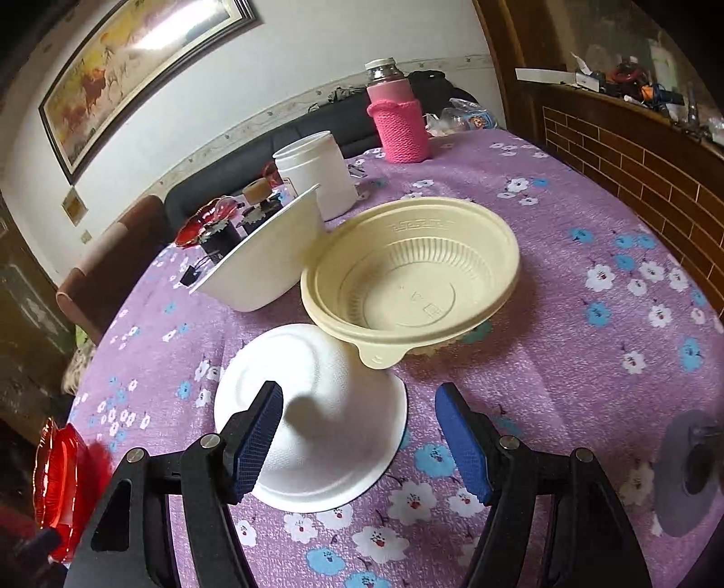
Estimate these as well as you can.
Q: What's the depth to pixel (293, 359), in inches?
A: Around 5.7 in.
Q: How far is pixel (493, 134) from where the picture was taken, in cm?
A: 39.9 cm from the camera.
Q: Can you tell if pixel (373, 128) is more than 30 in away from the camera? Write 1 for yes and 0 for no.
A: 1
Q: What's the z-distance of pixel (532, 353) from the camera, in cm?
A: Close to 14.6 cm.
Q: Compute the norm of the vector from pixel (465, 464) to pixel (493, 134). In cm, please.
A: Close to 55.0 cm.
